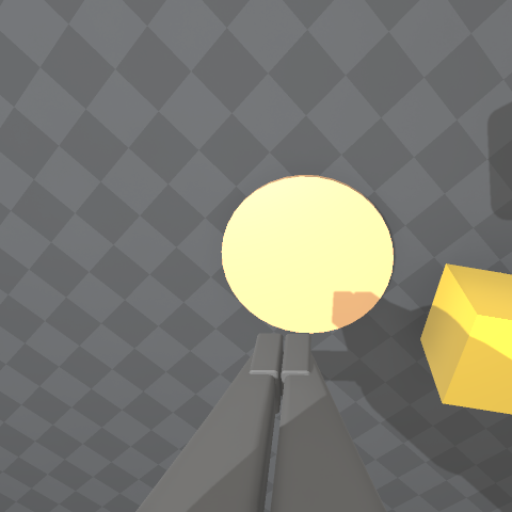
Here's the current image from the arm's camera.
The cube located at (x=500, y=342) sits on which side of the fingers, left or right?
=> Right
The spot at pixel (x=213, y=223) sits on which side of the fingers, left or right?
=> Left
The spot at pixel (x=352, y=328) sits on which side of the fingers, left or right?
=> Right
Where does the coaster located at (x=307, y=254) sit relative to the end effector, in its frame, along all three axes? Roughly is fine.
=> Right by 1 cm, up by 1 cm, forward by 7 cm
